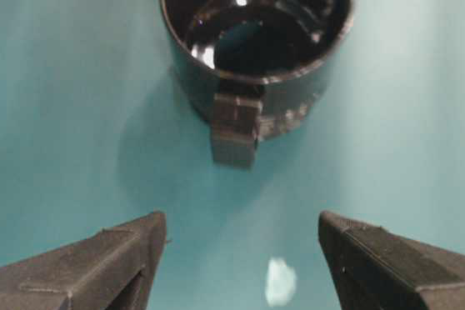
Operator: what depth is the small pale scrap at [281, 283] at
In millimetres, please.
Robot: ~229 mm
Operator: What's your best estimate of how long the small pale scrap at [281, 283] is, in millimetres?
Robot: ~20 mm
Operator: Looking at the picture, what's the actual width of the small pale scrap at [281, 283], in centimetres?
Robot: ~1.3 cm
